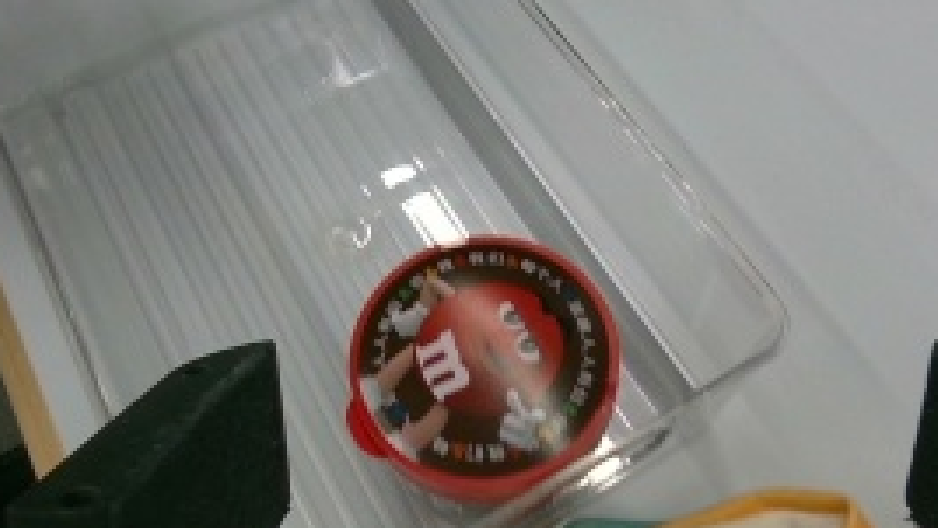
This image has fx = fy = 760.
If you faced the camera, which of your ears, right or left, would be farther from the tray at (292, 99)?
left
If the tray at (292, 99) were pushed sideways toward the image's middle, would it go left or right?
right
